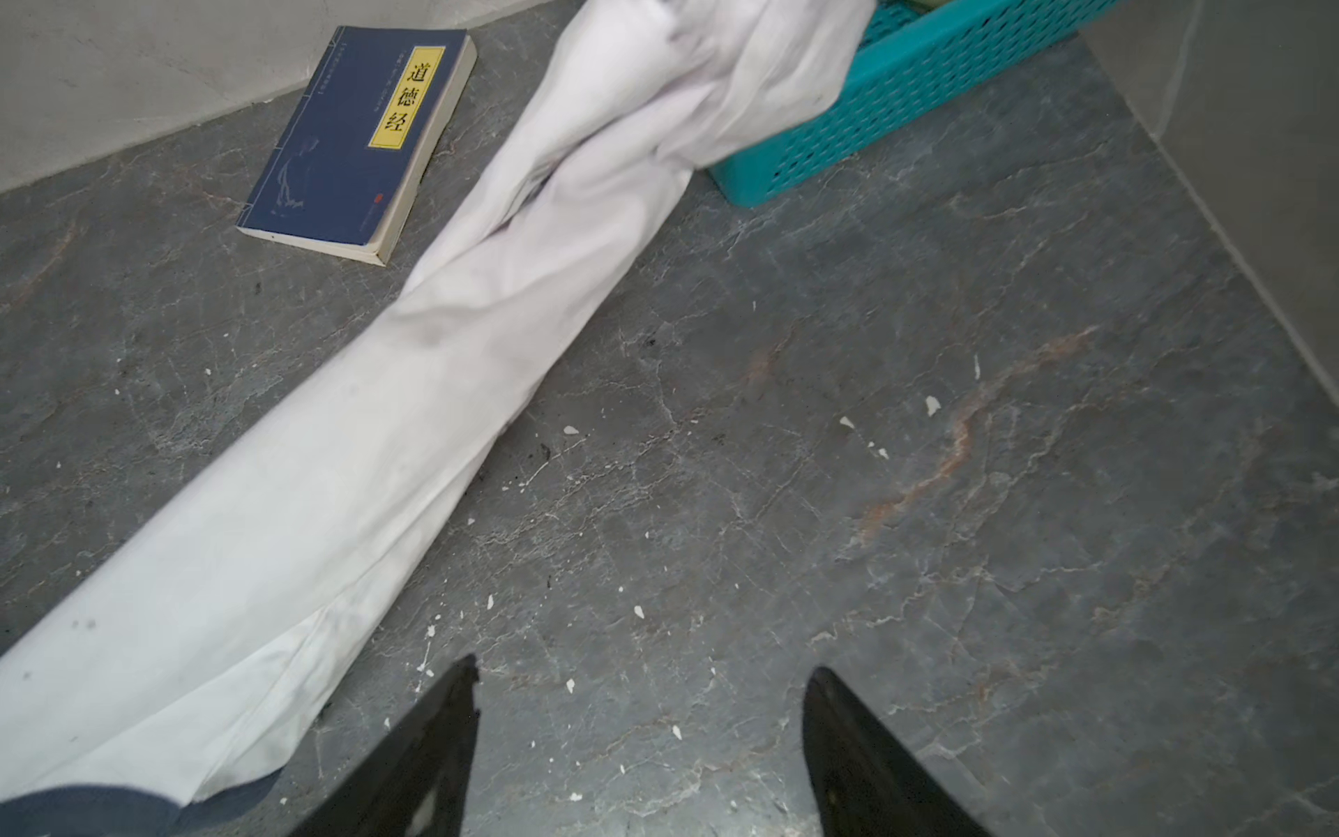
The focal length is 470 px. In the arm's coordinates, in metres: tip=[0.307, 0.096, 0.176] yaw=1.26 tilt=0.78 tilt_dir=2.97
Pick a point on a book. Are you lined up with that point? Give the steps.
Book: pixel (332, 196)
Spot straight below the gripper: (679, 617)
Offset right in the picture ≈ -0.241 m
Offset up in the picture ≈ 0.264 m
Picture right, in the arm's axes = (cos(yaw), sin(yaw)) = (cos(1.26), sin(1.26)) = (0.306, 0.952)
Picture up, in the arm's axes = (-sin(yaw), cos(yaw)) = (-0.952, 0.306)
Move = offset right · picture right + offset up · picture up = -0.241 · (0.306, 0.952) + 0.264 · (-0.952, 0.306) = (-0.325, -0.149) m
Goal = tip + move = (0.307, 0.096) + (-0.325, -0.149) = (-0.018, -0.053) m
Length of the move = √((-0.325)² + (-0.149)²) = 0.358 m
Lined up (within 0.02 m)? 0.358 ≥ 0.02, so no
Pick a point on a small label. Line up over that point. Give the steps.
Small label: pixel (402, 109)
Spot straight below the gripper: (679, 617)
Offset right in the picture ≈ -0.197 m
Offset up in the picture ≈ 0.332 m
Picture right, in the arm's axes = (cos(yaw), sin(yaw)) = (cos(1.26), sin(1.26)) = (0.306, 0.952)
Picture up, in the arm's axes = (-sin(yaw), cos(yaw)) = (-0.952, 0.306)
Move = offset right · picture right + offset up · picture up = -0.197 · (0.306, 0.952) + 0.332 · (-0.952, 0.306) = (-0.376, -0.086) m
Goal = tip + move = (0.307, 0.096) + (-0.376, -0.086) = (-0.069, 0.010) m
Length of the move = √((-0.376)² + (-0.086)²) = 0.386 m
Lined up before the move (within 0.02 m)? 0.386 ≥ 0.02, so no
